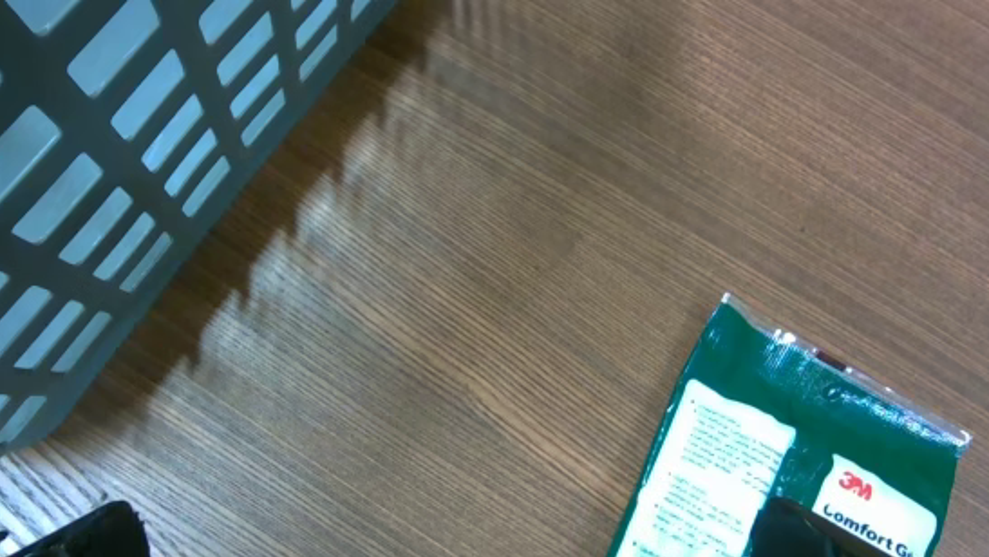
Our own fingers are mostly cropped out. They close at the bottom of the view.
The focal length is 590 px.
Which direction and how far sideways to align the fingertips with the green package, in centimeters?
right by 15.0 cm
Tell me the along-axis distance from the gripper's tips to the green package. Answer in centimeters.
14.7 cm
